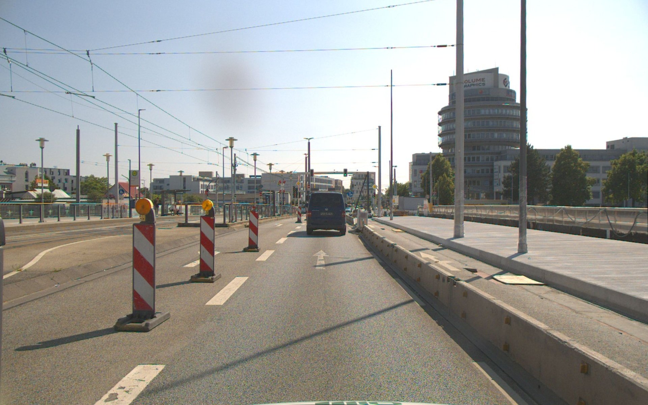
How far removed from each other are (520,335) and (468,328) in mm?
1635

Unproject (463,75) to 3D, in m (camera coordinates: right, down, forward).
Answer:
(5.32, -4.69, 21.59)

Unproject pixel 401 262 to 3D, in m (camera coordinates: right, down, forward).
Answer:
(1.61, 1.34, 12.15)

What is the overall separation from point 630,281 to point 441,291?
376 cm

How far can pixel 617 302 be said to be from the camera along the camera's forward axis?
8.73m

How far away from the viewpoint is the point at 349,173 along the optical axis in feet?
250

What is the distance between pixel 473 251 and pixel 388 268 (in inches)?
215

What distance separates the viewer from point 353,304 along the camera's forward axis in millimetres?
8242

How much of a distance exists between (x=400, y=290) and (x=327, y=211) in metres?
15.2

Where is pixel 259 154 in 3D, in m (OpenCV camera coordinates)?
(-5.06, -3.06, 39.51)

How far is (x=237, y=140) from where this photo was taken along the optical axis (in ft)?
100

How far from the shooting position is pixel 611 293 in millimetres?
8961

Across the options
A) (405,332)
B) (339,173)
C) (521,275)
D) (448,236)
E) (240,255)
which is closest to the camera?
(405,332)

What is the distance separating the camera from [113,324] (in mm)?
6465

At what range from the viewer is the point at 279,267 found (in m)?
12.8

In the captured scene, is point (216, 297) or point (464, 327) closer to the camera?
point (464, 327)

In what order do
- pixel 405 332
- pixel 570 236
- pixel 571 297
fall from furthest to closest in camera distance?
pixel 570 236, pixel 571 297, pixel 405 332

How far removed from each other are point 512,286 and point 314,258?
610cm

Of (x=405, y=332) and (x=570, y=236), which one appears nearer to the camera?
(x=405, y=332)

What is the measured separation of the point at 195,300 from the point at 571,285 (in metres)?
6.96

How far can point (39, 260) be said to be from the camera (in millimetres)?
11918

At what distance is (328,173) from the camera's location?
7630 centimetres

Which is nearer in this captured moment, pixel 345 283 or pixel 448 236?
pixel 345 283
